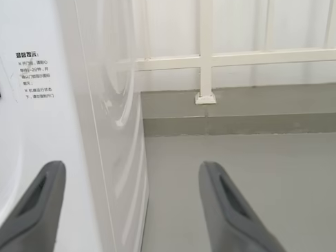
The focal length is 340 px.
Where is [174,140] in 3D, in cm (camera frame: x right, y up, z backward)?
(1.7, -4.4, -105.9)

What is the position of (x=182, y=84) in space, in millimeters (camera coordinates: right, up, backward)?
(46, 145, -1171)

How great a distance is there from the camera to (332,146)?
98.3 cm

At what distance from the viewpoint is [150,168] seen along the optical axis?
936mm

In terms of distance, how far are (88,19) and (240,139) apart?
2.567 feet

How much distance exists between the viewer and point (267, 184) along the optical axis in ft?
2.81

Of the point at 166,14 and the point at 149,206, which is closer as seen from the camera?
the point at 149,206

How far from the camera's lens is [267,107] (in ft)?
3.54

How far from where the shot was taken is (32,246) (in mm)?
73

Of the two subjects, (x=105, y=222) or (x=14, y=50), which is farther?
(x=105, y=222)

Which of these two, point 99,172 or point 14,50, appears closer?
point 14,50

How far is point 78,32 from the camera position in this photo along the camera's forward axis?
31.1 cm

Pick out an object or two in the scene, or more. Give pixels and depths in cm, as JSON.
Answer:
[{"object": "white railing", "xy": [301, 51], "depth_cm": 106.0}]

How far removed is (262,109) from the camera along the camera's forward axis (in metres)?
1.06

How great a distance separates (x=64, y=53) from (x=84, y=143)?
0.09 m

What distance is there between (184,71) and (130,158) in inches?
25.27

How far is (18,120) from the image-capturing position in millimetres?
319

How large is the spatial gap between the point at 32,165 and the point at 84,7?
0.17 metres
